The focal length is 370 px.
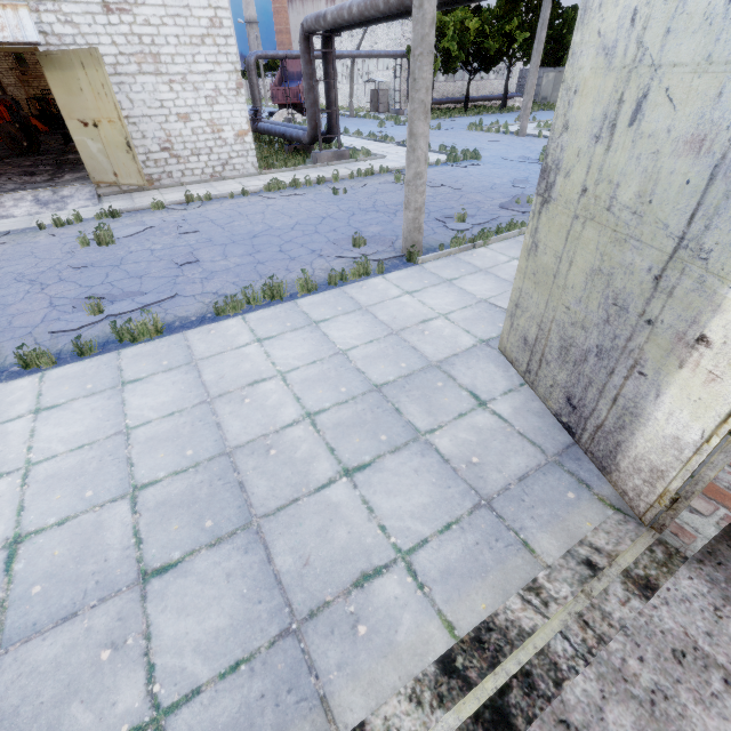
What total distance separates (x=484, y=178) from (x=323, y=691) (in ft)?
54.0

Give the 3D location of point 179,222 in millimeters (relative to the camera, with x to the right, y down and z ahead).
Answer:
(-5630, -4348, 11086)

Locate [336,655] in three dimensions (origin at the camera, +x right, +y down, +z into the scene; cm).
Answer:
(-21, 213, 268)

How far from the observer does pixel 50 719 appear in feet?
8.05

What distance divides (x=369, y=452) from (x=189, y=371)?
3.05 m

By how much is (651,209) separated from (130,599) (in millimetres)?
5173

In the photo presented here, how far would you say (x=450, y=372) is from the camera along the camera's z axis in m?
5.19

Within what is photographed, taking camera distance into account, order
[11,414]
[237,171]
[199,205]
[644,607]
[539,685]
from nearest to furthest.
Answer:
[539,685] < [644,607] < [11,414] < [199,205] < [237,171]

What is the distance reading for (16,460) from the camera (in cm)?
416

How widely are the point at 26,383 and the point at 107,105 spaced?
11.6m

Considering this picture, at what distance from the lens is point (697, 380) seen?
8.64ft

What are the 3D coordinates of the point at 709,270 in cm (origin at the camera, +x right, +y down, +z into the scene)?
(231, -64, 245)

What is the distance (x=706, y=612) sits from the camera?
274cm

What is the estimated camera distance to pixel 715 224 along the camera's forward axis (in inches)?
93.7

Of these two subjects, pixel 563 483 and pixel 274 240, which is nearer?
pixel 563 483

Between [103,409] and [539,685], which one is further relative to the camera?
[103,409]

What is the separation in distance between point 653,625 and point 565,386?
7.07 ft

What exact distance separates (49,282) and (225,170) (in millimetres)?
10651

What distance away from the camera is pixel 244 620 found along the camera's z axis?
2.87 m

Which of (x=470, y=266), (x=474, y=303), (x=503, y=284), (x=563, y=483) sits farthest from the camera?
(x=470, y=266)

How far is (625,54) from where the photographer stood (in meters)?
2.83

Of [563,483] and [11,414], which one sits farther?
[11,414]

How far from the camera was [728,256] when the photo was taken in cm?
233
